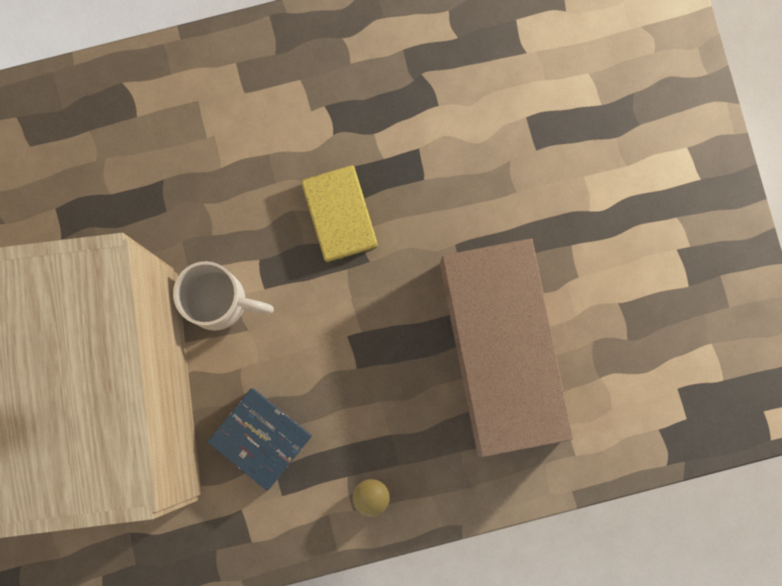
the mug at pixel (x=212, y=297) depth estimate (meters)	1.56
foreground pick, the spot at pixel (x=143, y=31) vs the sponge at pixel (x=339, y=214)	sponge at pixel (x=339, y=214)
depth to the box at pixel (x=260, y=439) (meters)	1.52
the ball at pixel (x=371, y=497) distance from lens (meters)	1.50
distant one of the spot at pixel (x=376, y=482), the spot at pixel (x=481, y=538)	spot at pixel (x=481, y=538)
